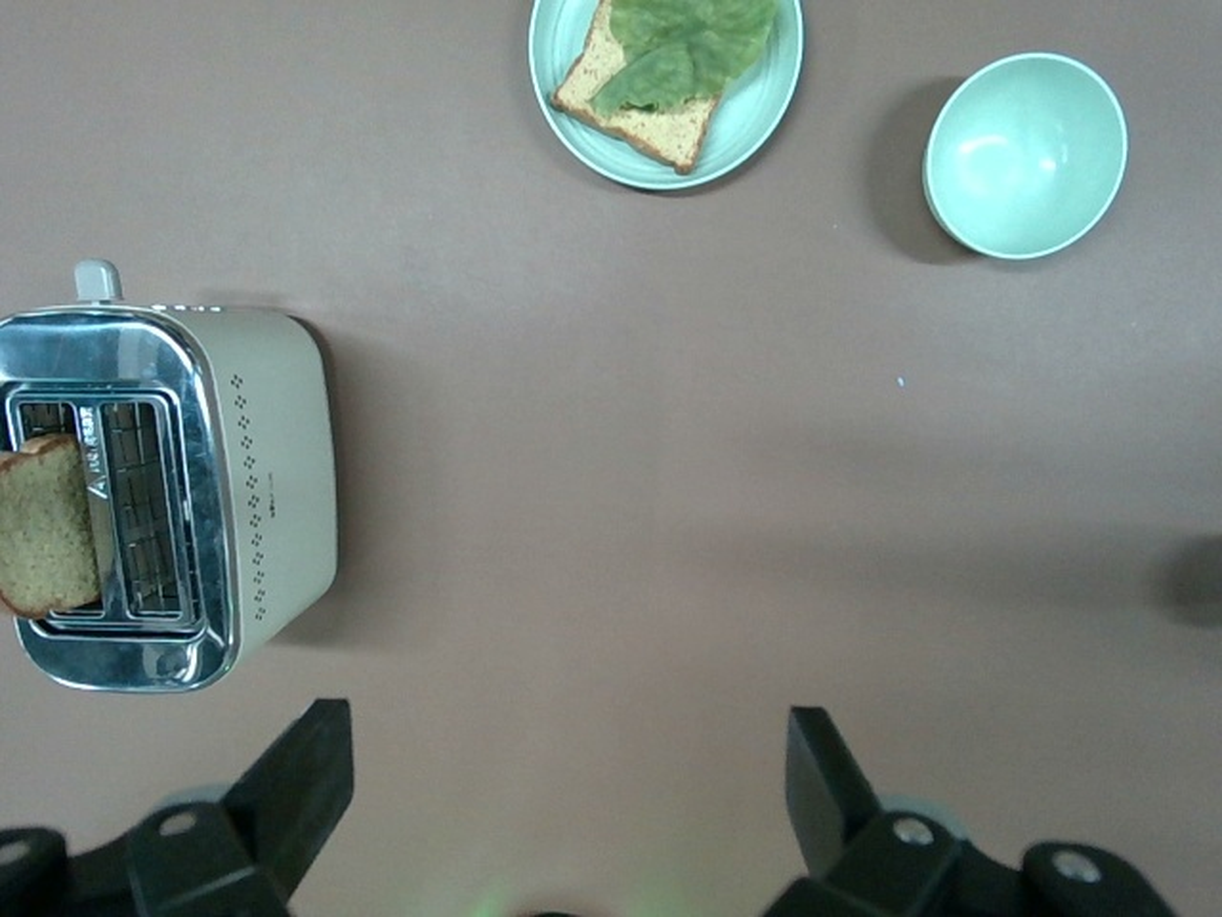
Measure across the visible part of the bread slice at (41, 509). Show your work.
Real size ≈ 10.9 cm
Edge pixels: (34, 439), (52, 612)
Size in the image = √((52 - 34)² + (612 - 439)²) = 174 px
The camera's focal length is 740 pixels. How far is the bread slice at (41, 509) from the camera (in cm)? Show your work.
Distance from the camera = focal length · real size / size in the image = 740 · 10.9 / 174 = 46.4 cm
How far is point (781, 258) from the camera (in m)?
0.582
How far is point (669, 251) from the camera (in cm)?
58.5
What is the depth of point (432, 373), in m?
0.614
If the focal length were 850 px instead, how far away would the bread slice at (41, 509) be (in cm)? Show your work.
Distance from the camera = focal length · real size / size in the image = 850 · 10.9 / 174 = 53.2 cm
